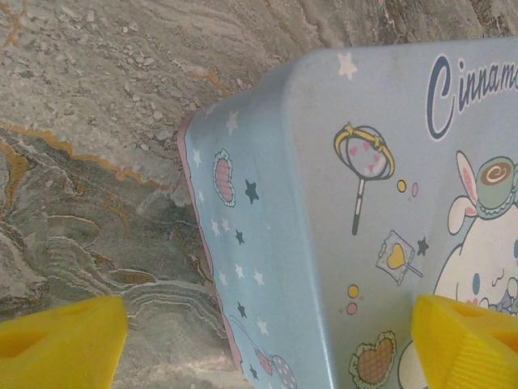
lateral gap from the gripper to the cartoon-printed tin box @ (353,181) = 1.9 centimetres right.
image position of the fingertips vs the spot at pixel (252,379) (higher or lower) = Higher.
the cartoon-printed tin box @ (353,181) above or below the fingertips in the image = Above.
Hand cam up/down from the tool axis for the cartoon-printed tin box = Up.
